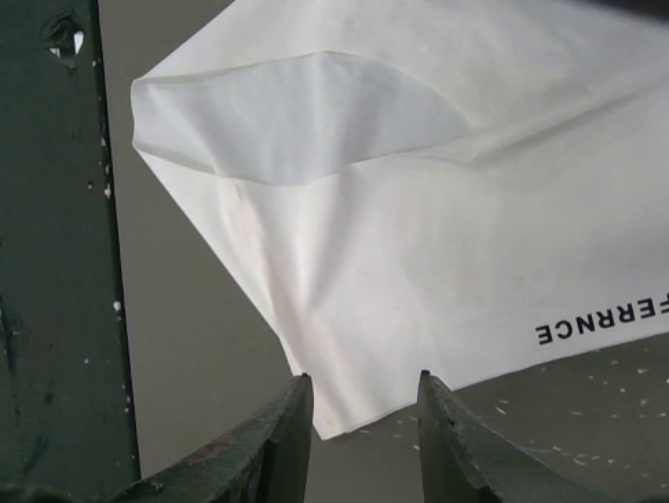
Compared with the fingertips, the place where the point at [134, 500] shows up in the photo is lower.
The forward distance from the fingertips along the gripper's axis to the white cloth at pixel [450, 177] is 10.6cm.
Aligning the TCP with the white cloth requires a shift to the right.
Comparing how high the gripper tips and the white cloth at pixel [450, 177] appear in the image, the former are lower.
